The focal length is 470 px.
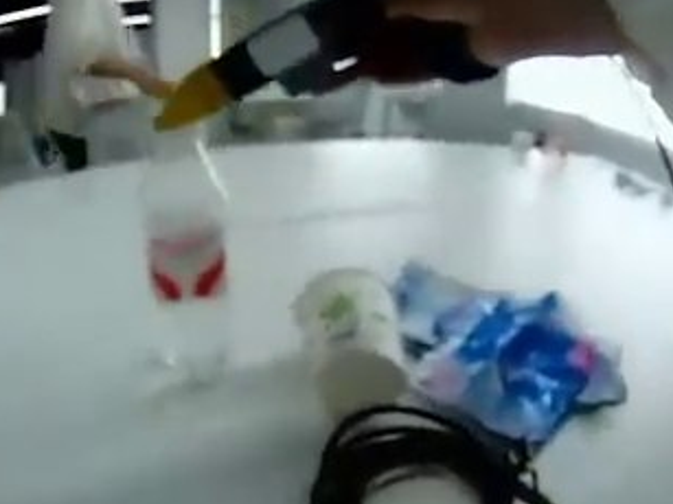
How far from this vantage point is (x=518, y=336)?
1.011ft

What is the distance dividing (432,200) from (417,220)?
0.124m

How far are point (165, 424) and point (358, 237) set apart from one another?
0.361 m

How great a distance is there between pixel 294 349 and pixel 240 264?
16.8 cm

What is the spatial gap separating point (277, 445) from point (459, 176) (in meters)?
0.840

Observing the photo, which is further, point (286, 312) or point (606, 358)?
point (286, 312)

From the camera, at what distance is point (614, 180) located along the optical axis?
4.459 ft

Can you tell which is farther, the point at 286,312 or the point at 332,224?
the point at 332,224

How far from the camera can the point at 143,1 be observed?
15.406ft

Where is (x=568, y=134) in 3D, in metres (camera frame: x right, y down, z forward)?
(1.371, -0.755, 2.475)

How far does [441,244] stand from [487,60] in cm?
35.6

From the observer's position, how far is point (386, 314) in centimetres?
28.7

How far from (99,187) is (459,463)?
80.9cm

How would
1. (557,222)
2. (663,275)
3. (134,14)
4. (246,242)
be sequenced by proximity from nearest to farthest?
(246,242)
(663,275)
(557,222)
(134,14)

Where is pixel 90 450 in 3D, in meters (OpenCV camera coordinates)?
(-0.143, 0.111, 0.226)

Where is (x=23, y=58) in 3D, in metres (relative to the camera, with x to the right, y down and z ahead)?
(-1.998, -1.459, 2.442)

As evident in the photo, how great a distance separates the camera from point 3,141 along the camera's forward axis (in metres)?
1.737

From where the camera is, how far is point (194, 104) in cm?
21.6

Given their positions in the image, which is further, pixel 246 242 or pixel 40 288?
pixel 246 242

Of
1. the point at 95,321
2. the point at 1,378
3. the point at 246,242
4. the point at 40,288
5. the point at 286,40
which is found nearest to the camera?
the point at 286,40

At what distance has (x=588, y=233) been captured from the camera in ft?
2.327

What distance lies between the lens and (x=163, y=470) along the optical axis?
0.221 m

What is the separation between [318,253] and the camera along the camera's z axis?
51.4 cm
